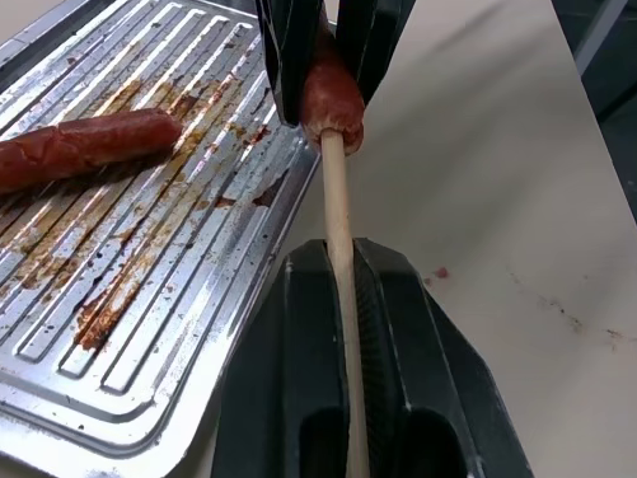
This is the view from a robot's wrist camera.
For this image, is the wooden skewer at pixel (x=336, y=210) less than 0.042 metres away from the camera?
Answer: no
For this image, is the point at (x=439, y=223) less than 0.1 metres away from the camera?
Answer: no
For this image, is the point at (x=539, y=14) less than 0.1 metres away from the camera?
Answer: no
